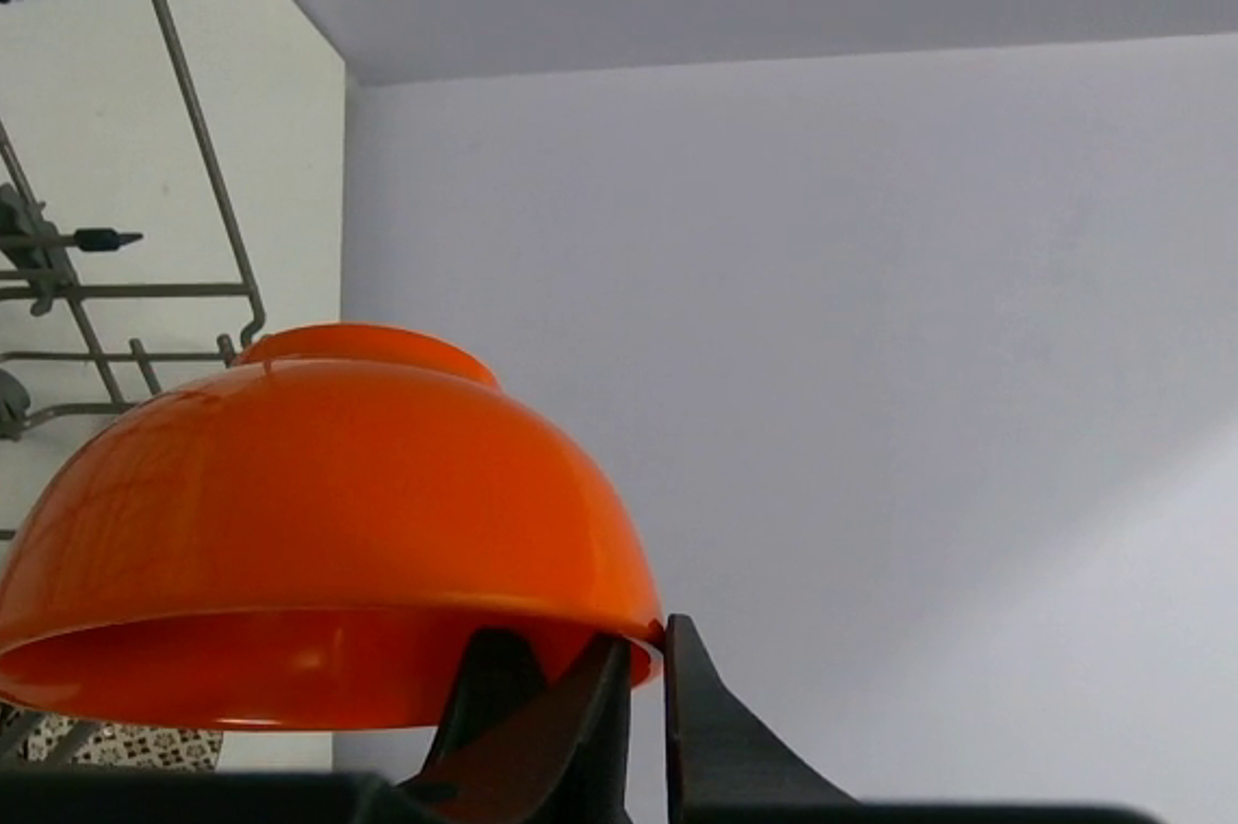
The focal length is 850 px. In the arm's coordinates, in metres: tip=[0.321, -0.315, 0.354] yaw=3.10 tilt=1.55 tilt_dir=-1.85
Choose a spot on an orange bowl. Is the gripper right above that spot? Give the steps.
Orange bowl: pixel (280, 551)
Where the gripper would land: (92, 633)
Error right in the picture ≈ -0.052 m (measured in the arm's xy plane; from this camera angle, the point appears right of the landing spot)
Error up in the picture ≈ -0.008 m (measured in the arm's xy plane; from this camera angle, the point appears above the landing spot)
Picture right, in the arm's axes = (cos(yaw), sin(yaw)) = (cos(3.10), sin(3.10)) = (-0.999, 0.042)
Picture up, in the arm's axes = (-sin(yaw), cos(yaw)) = (-0.042, -0.999)
Move = error right × picture right + error up × picture up = -0.052 × (-0.999, 0.042) + (-0.008) × (-0.042, -0.999) = (0.052, 0.006) m
Target = tip + move = (0.321, -0.315) + (0.052, 0.006) = (0.373, -0.309) m
Distance to move = √(0.052² + 0.006²) = 0.052 m
Lined up (within 0.02 m)? 0.052 ≥ 0.02, so no
